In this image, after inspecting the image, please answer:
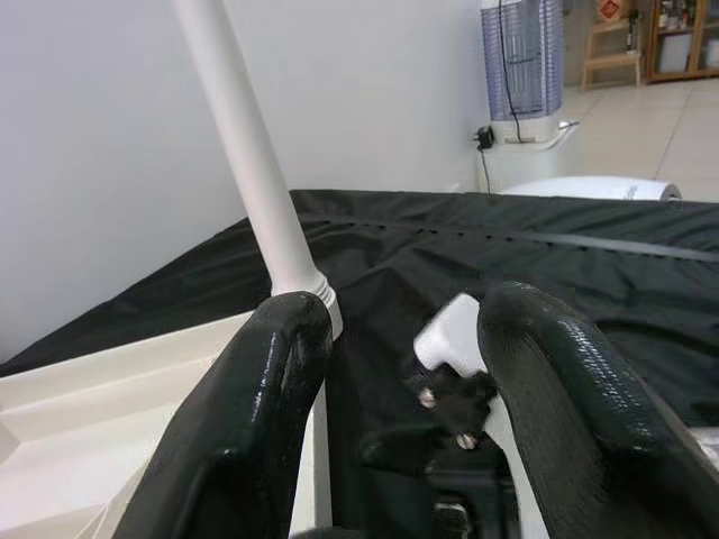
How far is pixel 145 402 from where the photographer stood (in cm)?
35.6

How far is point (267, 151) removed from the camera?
0.363m

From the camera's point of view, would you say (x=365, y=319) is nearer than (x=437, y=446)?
No

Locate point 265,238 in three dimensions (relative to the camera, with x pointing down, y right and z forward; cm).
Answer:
(-2.1, -7.9, 38.1)

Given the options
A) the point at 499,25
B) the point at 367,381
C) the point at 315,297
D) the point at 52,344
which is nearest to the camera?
the point at 315,297

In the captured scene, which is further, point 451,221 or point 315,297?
point 451,221

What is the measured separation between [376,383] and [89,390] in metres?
0.231

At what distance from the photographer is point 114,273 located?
54.8 centimetres

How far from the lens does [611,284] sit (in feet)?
1.238

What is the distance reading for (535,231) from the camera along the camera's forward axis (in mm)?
477

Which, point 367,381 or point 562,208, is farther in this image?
point 562,208

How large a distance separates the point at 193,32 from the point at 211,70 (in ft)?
0.086

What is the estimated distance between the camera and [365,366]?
1.169 ft

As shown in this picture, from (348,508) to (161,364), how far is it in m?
0.204

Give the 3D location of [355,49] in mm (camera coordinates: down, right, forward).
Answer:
(-391, -10, 843)

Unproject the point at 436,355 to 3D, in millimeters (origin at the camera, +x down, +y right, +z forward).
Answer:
(33, 27, 166)

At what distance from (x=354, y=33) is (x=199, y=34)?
58.8 centimetres

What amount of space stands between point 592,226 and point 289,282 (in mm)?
308

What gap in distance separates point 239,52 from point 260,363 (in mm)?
329

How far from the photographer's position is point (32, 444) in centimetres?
35.2

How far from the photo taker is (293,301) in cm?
9.0

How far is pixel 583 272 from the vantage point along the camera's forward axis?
399 mm

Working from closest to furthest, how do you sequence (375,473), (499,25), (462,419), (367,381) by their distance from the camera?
1. (462,419)
2. (375,473)
3. (367,381)
4. (499,25)
